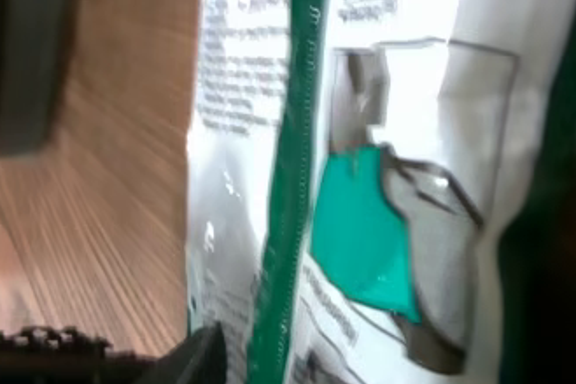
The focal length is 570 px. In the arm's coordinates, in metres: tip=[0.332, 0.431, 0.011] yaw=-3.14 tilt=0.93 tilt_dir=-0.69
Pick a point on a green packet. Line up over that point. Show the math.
Green packet: at (333, 286)
Going straight down, the gripper lands at: (359, 355)
Gap right in the picture ≈ 0.002 m
Gap up in the picture ≈ 0.012 m
Picture right, in the arm's axes = (cos(yaw), sin(yaw)) = (cos(-3.14), sin(-3.14)) = (-1.000, -0.002)
Picture up, in the arm's axes = (-sin(yaw), cos(yaw)) = (0.002, -1.000)
Move = gap right * picture right + gap up * picture up = 0.002 * (-1.000, -0.002) + 0.012 * (0.002, -1.000) = (-0.002, -0.012) m
Target = tip + move = (0.332, 0.431) + (-0.002, -0.012) = (0.330, 0.419) m
Length of the move = sqrt((-0.002)^2 + (-0.012)^2) = 0.012 m
Lined up already (within 0.02 m)? 0.012 < 0.02, so yes
